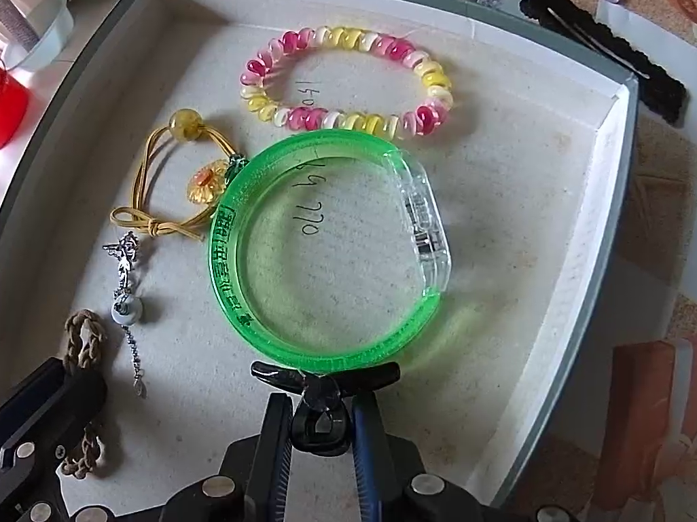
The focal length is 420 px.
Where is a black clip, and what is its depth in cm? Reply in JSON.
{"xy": [320, 421], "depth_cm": 11.4}
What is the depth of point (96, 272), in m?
0.158
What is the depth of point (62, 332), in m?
0.159
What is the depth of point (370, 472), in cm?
8.3
